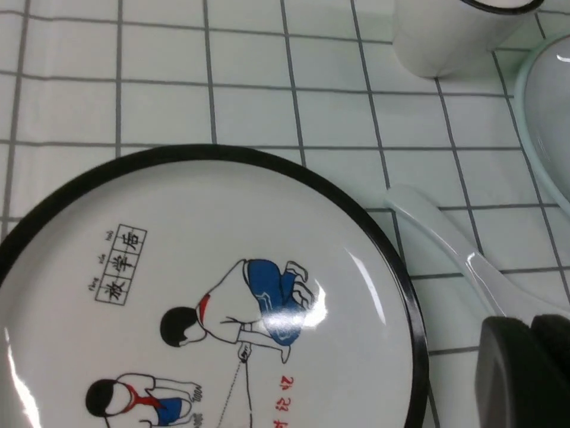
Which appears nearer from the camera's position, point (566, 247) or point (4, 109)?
point (4, 109)

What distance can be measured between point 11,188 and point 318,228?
0.144 m

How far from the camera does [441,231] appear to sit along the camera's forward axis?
0.290m

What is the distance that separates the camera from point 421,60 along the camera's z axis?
1.051 ft

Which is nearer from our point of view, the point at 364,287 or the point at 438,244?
the point at 364,287

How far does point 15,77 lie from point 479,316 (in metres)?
0.267

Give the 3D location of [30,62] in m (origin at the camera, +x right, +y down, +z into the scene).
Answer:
(-0.131, -0.078, 0.289)

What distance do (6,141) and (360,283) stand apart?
183 millimetres

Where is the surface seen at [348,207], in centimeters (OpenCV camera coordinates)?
(3.1, -0.3, 26.4)

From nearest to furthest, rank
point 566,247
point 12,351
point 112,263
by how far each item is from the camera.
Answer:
point 12,351 < point 112,263 < point 566,247

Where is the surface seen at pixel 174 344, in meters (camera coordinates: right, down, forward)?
(-0.048, 0.057, 0.238)

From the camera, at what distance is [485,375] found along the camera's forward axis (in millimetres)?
108

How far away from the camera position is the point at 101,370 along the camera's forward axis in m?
0.227

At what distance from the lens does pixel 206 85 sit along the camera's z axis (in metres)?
0.304

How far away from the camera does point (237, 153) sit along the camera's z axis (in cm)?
26.4

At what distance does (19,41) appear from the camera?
293 millimetres

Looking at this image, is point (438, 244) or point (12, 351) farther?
point (438, 244)

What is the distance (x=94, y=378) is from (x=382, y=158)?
18.5cm

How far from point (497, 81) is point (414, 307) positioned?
0.185 metres

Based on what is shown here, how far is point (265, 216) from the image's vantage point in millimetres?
268

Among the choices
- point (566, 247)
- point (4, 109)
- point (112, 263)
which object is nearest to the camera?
point (112, 263)

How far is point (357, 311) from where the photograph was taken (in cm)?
25.6
